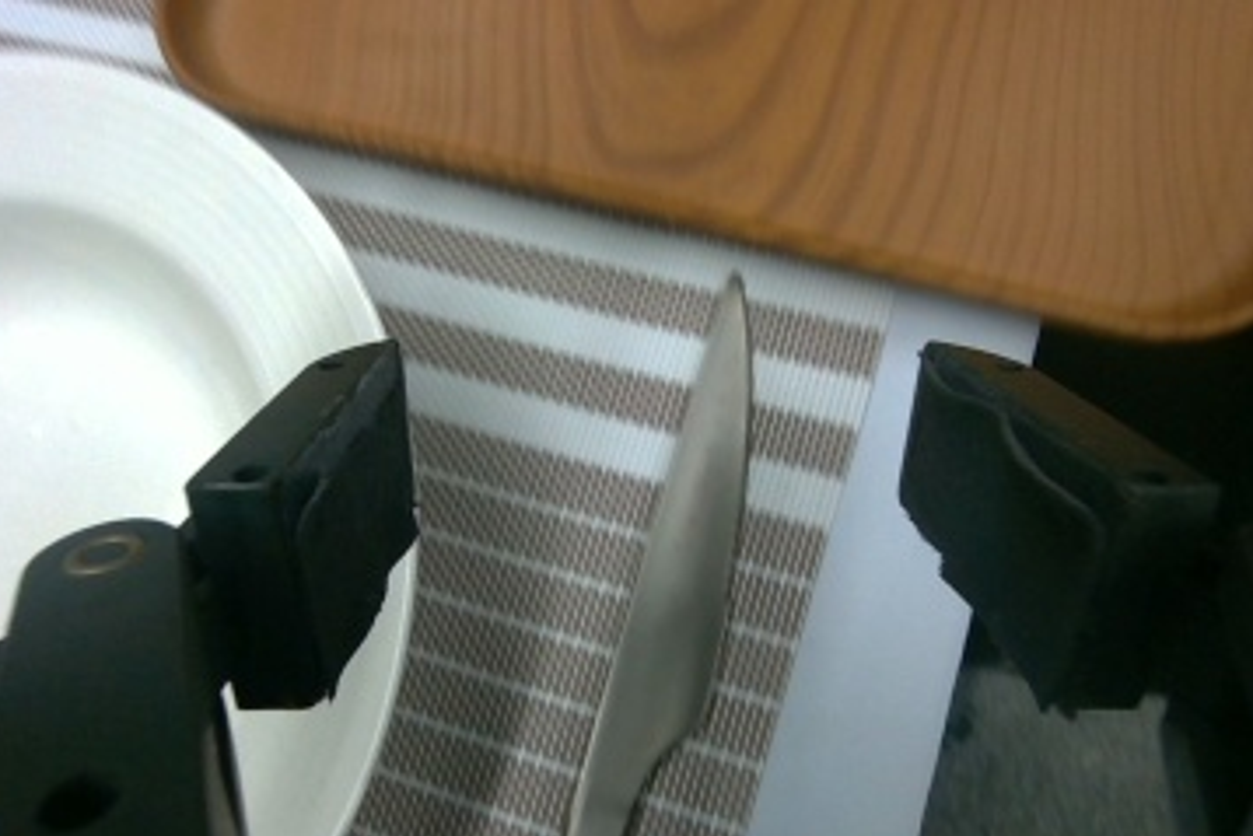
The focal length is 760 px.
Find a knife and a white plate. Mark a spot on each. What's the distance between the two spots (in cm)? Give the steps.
Knife: pixel (670, 578), depth ≈ 16.0 cm
White plate: pixel (36, 383), depth ≈ 18.2 cm
Offset in the image plane ≈ 15.7 cm
Depth offset = 18.2 − 16.0 = 2.2 cm
Distance = √(offset in the image plane² + depth offset²) = √(15.7² + 2.2²) = 15.9 cm
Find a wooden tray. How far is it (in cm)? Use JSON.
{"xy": [841, 120], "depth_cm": 17.6}
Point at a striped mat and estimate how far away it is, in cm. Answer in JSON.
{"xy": [565, 435], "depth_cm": 17.1}
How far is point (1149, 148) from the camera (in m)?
0.168
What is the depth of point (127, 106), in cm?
16.0
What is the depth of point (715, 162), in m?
0.177
